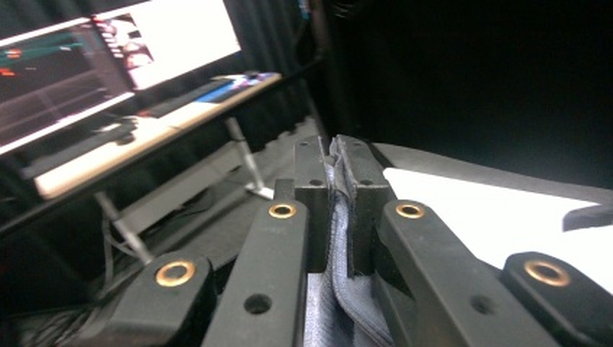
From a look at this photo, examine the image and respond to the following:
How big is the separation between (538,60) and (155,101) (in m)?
1.593

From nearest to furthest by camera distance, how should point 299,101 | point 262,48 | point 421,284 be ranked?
point 421,284, point 262,48, point 299,101

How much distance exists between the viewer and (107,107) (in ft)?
4.566

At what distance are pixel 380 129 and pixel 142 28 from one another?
1.201 m

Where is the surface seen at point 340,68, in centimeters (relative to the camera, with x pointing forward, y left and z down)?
(142.3, -15.5, -47.7)

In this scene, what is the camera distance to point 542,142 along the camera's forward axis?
42.24 inches

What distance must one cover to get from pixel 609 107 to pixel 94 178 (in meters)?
1.525

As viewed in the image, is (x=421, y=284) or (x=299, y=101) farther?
(x=299, y=101)

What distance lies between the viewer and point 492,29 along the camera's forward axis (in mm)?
993

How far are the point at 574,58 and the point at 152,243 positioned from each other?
2.139m

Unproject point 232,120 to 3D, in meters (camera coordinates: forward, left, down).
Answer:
(1.779, 0.421, -0.301)

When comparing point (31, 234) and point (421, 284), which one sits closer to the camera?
point (421, 284)

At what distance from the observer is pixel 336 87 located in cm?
146.8

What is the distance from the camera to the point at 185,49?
5.131ft

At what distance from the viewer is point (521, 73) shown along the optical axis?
1.005m

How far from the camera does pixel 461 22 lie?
1.042 m

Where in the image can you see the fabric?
(333, 239)

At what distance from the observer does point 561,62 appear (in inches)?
36.22
